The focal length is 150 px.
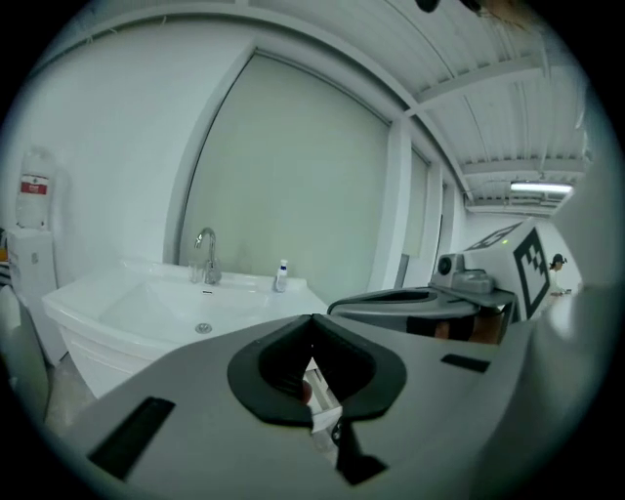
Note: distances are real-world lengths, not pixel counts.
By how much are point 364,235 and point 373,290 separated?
524mm

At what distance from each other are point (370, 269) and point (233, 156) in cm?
137.7

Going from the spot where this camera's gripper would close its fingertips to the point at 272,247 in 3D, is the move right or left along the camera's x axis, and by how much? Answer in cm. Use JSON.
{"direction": "left", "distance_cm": 24.3}

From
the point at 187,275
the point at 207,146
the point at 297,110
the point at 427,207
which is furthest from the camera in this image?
the point at 427,207

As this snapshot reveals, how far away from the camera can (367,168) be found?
1.156 m

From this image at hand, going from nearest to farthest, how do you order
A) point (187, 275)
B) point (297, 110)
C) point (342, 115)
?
1. point (187, 275)
2. point (297, 110)
3. point (342, 115)

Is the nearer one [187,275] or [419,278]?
[187,275]

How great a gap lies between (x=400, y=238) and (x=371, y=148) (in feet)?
2.891

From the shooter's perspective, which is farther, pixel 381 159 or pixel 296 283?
pixel 381 159

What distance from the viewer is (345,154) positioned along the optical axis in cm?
103.7

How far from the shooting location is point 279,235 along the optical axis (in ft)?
2.957

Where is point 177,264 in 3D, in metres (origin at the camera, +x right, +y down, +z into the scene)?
(-0.745, 0.094, 0.650)

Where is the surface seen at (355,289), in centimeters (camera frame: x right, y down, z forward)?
(40.3, 38.0, 126.1)

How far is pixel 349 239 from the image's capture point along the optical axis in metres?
1.149

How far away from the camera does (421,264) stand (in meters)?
1.731

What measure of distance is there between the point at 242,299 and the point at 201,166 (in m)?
0.750

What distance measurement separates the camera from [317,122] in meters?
0.900

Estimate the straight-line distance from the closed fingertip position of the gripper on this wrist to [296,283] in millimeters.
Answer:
706

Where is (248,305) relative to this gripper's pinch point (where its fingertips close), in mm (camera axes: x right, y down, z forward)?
(-278, 197, 473)

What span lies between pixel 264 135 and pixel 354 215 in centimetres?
86.4

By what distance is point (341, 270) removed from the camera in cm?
115.2

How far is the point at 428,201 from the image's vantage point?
5.598 ft

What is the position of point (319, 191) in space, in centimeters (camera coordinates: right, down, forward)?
(6.1, -38.7, 98.2)

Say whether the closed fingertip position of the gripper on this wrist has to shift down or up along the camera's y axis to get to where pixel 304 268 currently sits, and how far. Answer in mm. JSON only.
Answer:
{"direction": "down", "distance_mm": 89}

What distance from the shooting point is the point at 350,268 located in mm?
1193

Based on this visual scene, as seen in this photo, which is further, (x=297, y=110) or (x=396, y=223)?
(x=396, y=223)

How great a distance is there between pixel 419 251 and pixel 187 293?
2.361 metres
